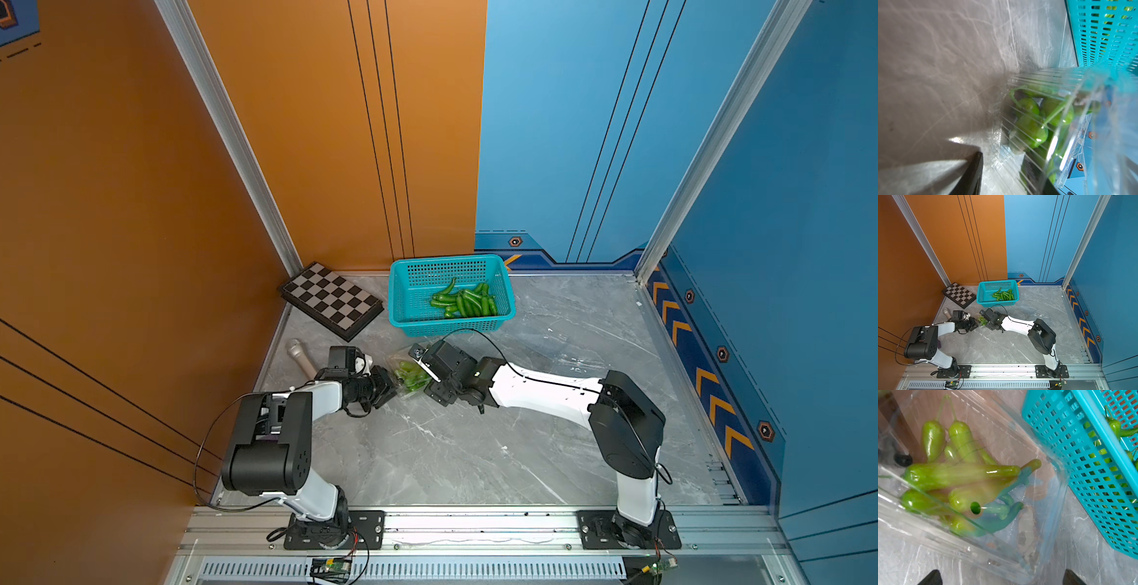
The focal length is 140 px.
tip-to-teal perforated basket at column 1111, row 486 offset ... 136 millimetres right; 18 millimetres up; 104 millimetres forward.
